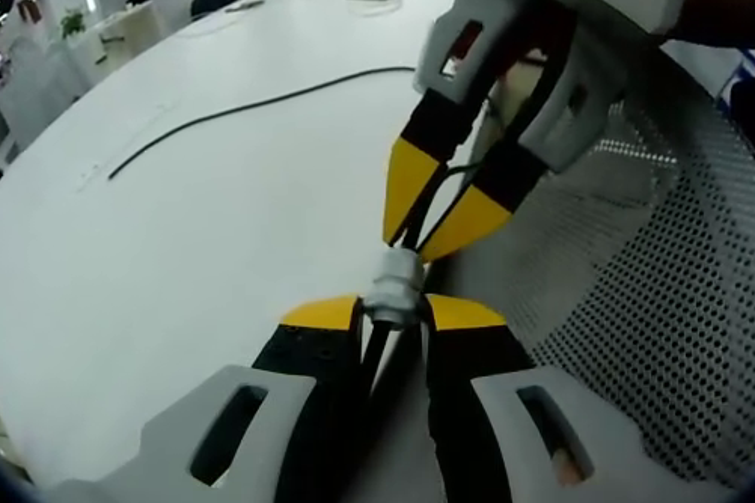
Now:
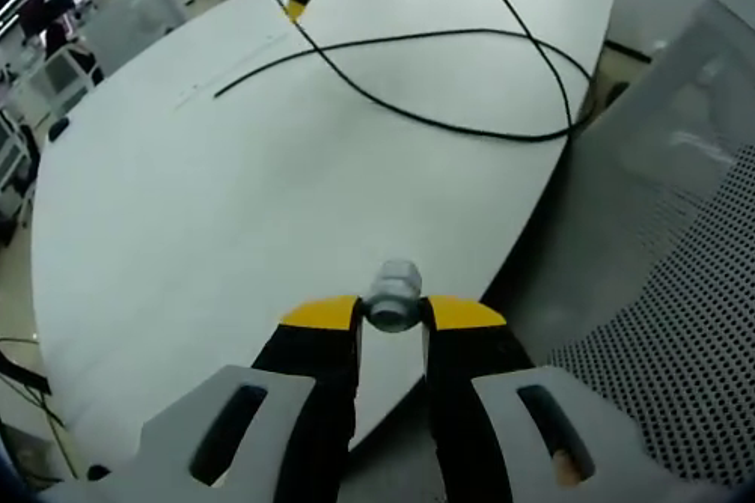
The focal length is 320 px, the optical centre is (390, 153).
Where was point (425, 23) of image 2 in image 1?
[311, 74]
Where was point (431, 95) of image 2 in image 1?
[314, 157]
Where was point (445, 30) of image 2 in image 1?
[331, 80]
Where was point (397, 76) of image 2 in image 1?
[280, 138]
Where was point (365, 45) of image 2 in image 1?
[250, 107]
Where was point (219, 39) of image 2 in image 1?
[118, 109]
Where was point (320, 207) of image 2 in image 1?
[213, 293]
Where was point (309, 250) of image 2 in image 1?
[210, 339]
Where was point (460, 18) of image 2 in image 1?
[347, 64]
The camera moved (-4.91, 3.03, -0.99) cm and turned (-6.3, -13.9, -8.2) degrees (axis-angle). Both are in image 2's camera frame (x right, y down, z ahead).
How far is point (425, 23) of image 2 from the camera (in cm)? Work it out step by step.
Same point in image 1: (311, 74)
Lens distortion: too large to triangulate
Depth by eye ≈ 58.1 cm
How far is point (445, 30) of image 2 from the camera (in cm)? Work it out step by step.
Same point in image 1: (331, 80)
Lens distortion: too large to triangulate
Depth by eye ≈ 55.0 cm
